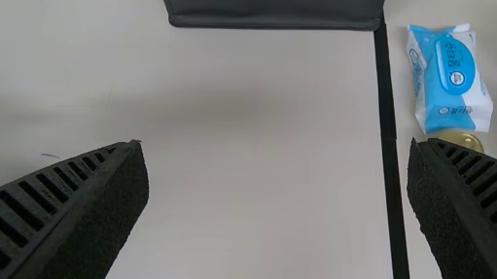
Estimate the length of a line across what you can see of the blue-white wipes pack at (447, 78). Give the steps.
Physical span ≈ 7.7 cm
Edge pixels: (413, 83), (479, 74)
Span in the image = √((479 - 413)² + (83 - 74)²) = 67 px
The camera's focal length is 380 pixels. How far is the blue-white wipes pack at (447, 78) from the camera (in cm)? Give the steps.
Distance = focal length · physical span / span in the image = 380 · 7.7 / 67 = 43.7 cm
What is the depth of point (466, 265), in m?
0.077
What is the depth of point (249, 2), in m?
0.506
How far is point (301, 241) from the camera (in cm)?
42.1
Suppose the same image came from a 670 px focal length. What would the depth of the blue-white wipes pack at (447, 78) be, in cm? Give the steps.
Distance = focal length · physical span / span in the image = 670 · 7.7 / 67 = 77.0 cm
